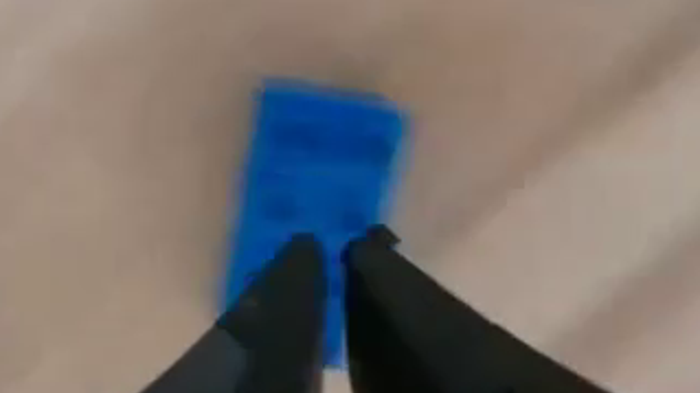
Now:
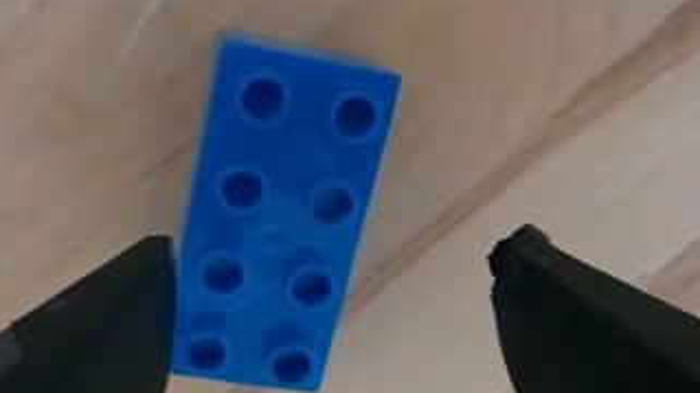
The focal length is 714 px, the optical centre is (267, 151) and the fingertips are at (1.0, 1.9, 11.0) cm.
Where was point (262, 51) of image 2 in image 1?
[294, 95]
